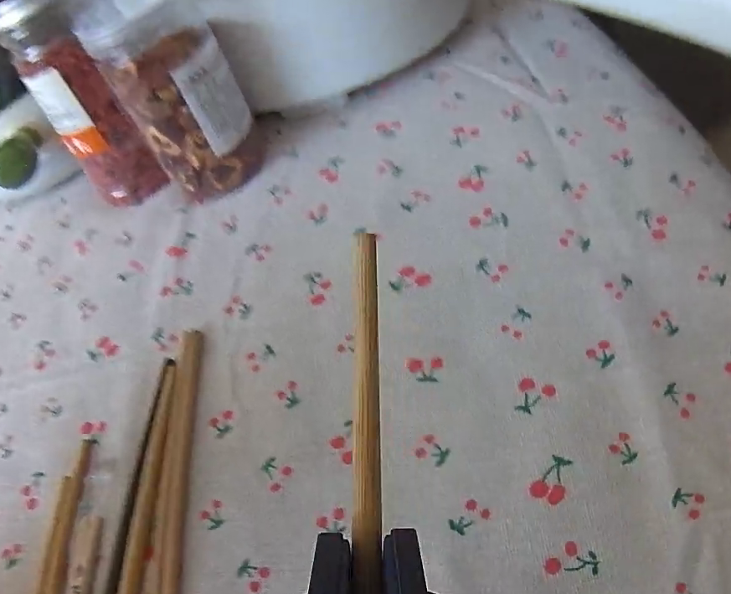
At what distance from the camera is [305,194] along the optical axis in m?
0.310

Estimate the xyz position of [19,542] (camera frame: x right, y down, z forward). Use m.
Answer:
(-0.152, 0.102, 0.222)

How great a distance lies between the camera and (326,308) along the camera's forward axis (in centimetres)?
26.1

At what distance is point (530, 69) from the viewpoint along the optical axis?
1.102 feet

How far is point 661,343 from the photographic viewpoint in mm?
212

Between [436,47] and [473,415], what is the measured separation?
0.255m

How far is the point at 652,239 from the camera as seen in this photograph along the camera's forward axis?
0.242 m

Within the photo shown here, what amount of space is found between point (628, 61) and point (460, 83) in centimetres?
10.2

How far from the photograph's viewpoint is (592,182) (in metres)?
0.271

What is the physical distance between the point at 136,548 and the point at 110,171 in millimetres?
214

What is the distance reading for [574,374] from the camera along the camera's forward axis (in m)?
0.213

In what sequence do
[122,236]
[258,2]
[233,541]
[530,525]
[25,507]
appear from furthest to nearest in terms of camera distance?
[122,236]
[258,2]
[25,507]
[233,541]
[530,525]

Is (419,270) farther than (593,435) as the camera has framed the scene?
Yes

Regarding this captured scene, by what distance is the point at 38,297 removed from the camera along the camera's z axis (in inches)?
12.45

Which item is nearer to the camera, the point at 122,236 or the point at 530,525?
the point at 530,525

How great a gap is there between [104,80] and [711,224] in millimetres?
302

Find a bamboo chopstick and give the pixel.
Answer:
(365, 405)

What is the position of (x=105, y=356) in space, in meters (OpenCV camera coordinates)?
(-0.124, 0.026, 0.275)
